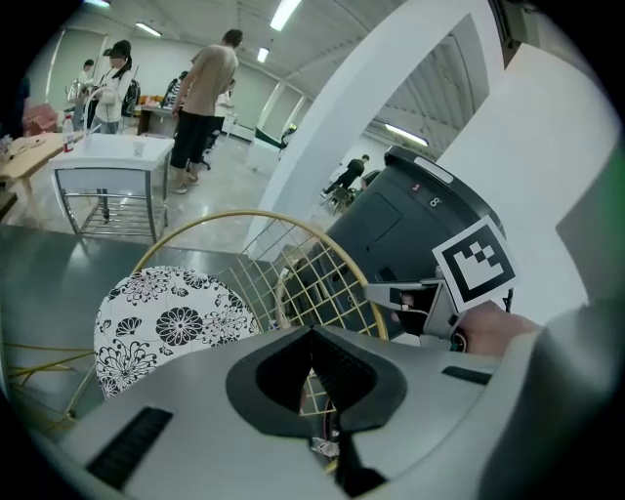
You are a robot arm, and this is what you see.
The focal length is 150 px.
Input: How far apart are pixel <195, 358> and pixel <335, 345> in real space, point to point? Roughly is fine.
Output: 7 cm.
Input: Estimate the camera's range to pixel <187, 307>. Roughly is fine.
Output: 27 cm.
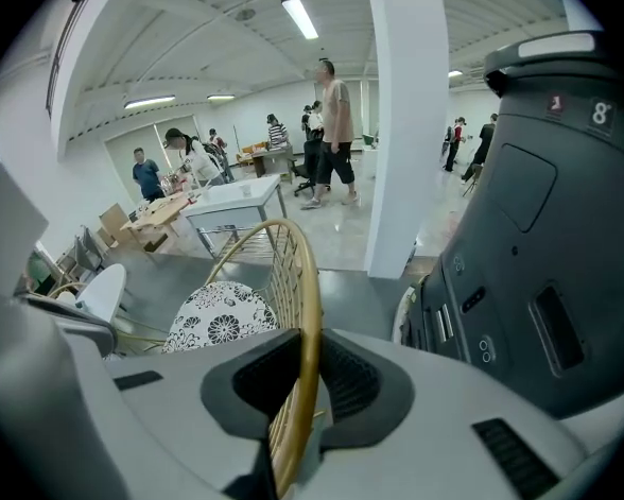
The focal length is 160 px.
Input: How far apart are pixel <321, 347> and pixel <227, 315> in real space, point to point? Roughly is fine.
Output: 40 cm.
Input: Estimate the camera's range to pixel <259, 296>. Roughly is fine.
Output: 40 cm.
